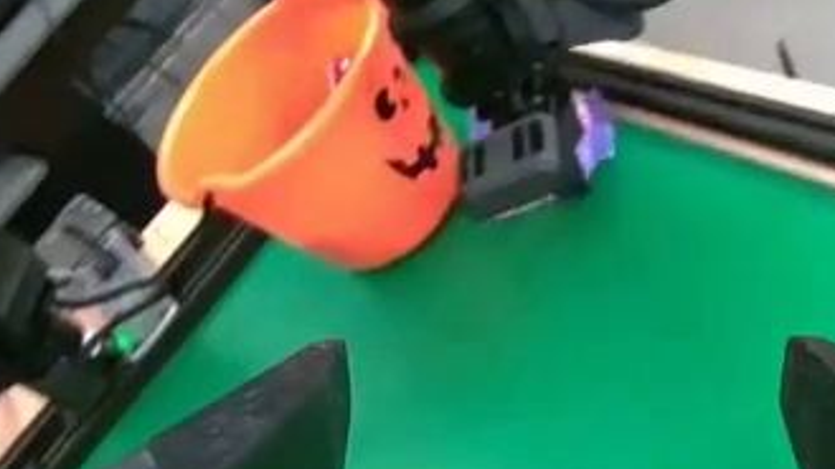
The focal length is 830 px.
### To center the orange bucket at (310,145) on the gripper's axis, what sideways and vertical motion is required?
It's 11 centimetres to the left and 5 centimetres down in the gripper's frame.

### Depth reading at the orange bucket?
The depth is 43 centimetres.

